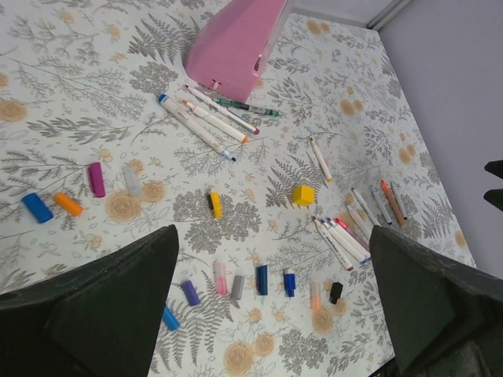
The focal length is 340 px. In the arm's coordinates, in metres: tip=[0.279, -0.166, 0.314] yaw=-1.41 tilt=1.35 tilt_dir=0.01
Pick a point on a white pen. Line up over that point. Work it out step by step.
White pen: pixel (168, 104)
Where the gripper would land: (134, 302)
Offset right in the picture ≈ -0.003 m
Offset up in the picture ≈ 0.266 m
Picture right, in the arm's axes = (cos(yaw), sin(yaw)) = (cos(-1.41), sin(-1.41)) = (0.160, -0.987)
Picture up, in the arm's axes = (-sin(yaw), cos(yaw)) = (0.987, 0.160)
Move = offset right * picture right + offset up * picture up = -0.003 * (0.160, -0.987) + 0.266 * (0.987, 0.160) = (0.262, 0.046) m
Goal = tip + move = (0.279, -0.166) + (0.262, 0.046) = (0.541, -0.120) m
Distance to move = sqrt(0.262^2 + 0.046^2) = 0.266 m
Lined up already (within 0.02 m)? 0.266 >= 0.02, so no
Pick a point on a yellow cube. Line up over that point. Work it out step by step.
Yellow cube: pixel (304, 192)
Where the gripper would land: (134, 302)
Offset right in the picture ≈ 0.223 m
Offset up in the picture ≈ 0.182 m
Picture right, in the arm's axes = (cos(yaw), sin(yaw)) = (cos(-1.41), sin(-1.41)) = (0.160, -0.987)
Picture up, in the arm's axes = (-sin(yaw), cos(yaw)) = (0.987, 0.160)
Move = offset right * picture right + offset up * picture up = 0.223 * (0.160, -0.987) + 0.182 * (0.987, 0.160) = (0.215, -0.191) m
Goal = tip + move = (0.279, -0.166) + (0.215, -0.191) = (0.494, -0.357) m
Distance to move = sqrt(0.215^2 + (-0.191)^2) = 0.288 m
Lined up already (within 0.02 m)? 0.288 >= 0.02, so no
